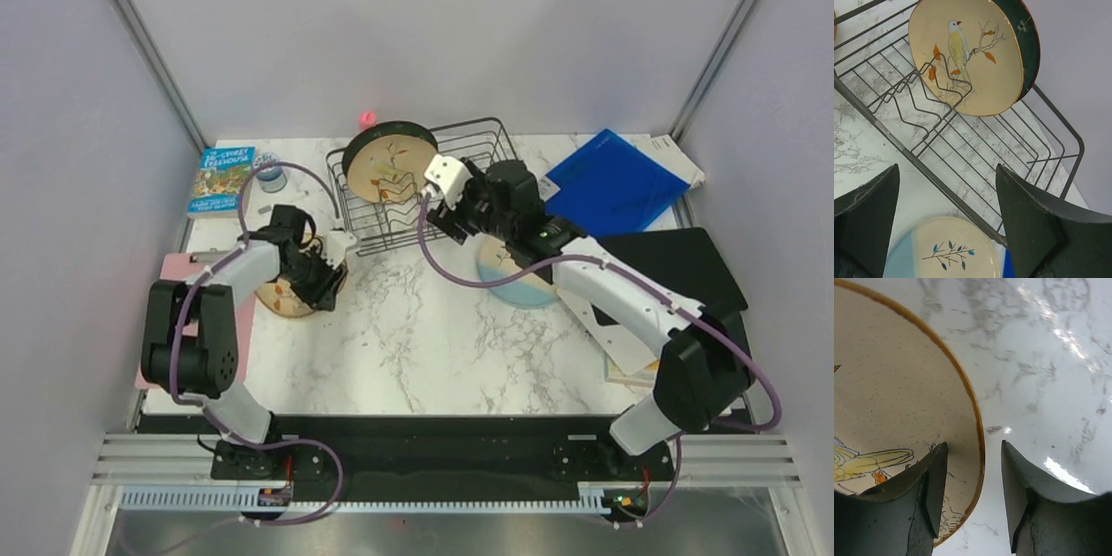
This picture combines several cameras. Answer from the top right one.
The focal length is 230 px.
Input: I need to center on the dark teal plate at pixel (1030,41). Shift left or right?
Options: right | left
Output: right
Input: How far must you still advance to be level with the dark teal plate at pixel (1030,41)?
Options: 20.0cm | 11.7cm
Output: 20.0cm
